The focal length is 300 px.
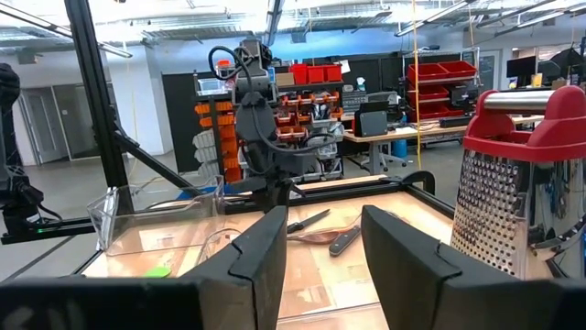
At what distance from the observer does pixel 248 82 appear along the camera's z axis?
509mm

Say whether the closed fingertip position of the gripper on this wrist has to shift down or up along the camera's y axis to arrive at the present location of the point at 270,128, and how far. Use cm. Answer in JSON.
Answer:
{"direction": "up", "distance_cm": 7.7}

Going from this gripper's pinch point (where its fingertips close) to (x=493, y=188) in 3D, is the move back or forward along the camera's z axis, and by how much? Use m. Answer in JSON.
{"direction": "forward", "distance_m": 0.225}

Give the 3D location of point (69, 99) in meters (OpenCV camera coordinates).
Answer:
(-3.835, -1.131, 4.935)

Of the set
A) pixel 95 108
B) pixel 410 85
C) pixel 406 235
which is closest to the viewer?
pixel 406 235

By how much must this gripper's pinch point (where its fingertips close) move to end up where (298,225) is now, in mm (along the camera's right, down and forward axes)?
(-2, 109, 527)

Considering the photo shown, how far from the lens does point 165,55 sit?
508.6cm

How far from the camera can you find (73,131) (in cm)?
504.5

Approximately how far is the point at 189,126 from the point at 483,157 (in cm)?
421.7

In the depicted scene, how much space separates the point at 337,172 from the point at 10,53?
222.97 inches

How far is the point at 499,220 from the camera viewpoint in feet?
1.074

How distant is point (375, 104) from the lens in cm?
235.9

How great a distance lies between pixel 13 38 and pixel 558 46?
9.288 metres

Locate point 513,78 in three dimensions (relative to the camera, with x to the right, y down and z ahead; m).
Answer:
(3.642, -1.461, 4.846)

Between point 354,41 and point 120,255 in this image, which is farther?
point 354,41

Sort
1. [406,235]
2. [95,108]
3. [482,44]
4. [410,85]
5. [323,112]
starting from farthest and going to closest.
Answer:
[482,44] > [410,85] > [323,112] > [95,108] > [406,235]

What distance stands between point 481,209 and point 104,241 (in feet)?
2.269

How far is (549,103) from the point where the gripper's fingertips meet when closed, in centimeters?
31.4

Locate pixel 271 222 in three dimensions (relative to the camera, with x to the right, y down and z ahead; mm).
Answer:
(-7, 17, 88)

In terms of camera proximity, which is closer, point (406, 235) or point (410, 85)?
point (406, 235)

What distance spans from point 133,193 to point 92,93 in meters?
0.249

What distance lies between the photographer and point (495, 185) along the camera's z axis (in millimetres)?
333

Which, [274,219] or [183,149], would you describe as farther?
[183,149]

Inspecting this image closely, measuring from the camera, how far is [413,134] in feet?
7.609

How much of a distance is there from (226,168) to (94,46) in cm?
213.7

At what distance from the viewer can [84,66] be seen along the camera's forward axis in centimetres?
62.7

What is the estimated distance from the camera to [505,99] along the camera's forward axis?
0.354 metres
